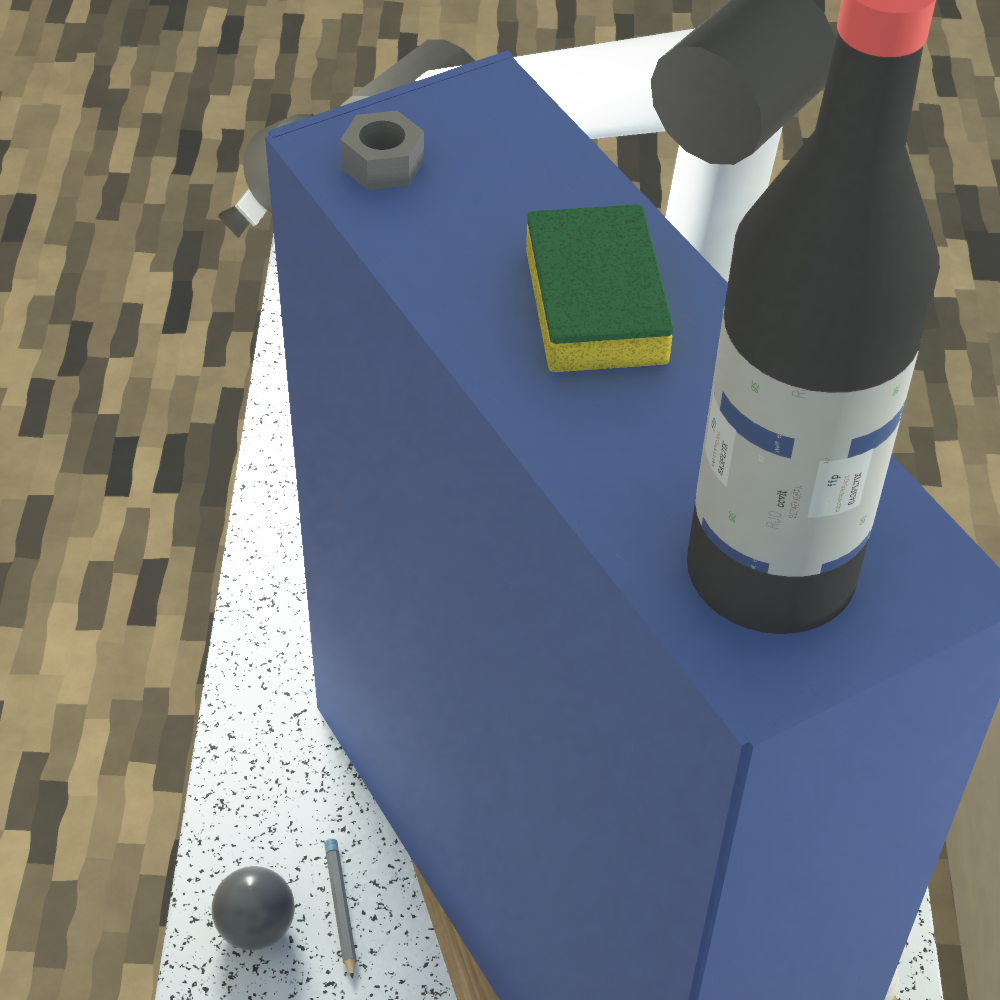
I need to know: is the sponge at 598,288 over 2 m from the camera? no
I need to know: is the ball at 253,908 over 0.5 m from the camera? yes
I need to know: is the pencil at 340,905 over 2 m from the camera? no
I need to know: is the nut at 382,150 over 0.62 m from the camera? yes
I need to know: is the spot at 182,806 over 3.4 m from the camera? no
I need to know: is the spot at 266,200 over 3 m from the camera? no
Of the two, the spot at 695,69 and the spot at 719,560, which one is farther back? I'd go with the spot at 695,69.
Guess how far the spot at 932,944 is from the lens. Approximately 1.33 m.
